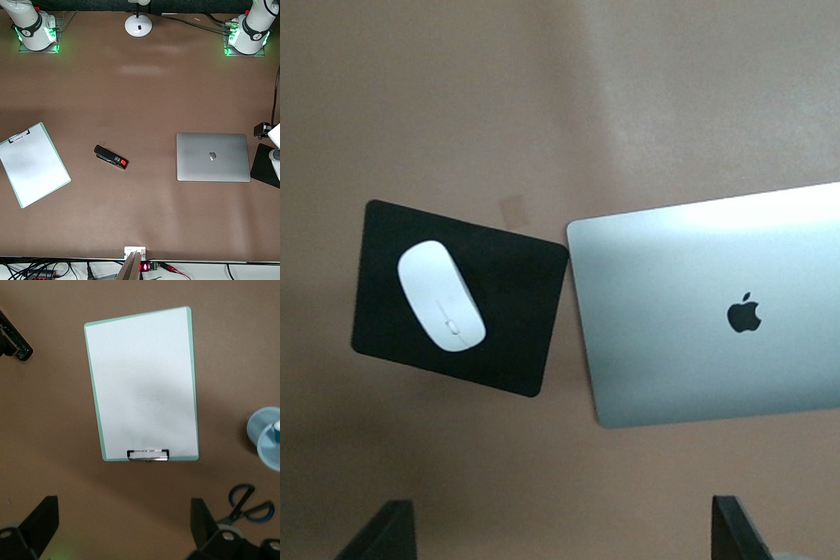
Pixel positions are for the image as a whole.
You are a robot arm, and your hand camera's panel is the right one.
After a 9.2 inches push forward along its pointing axis, is the end effector still shy of the white mouse near (x=441, y=296)? Return a boolean.
Answer: True
Which way is the white mouse near (x=441, y=296) from the gripper, left or right?
Answer: Left.
Up or down relative to the camera picture to get the arm pointing at the white mouse near (x=441, y=296)?
Answer: Up.
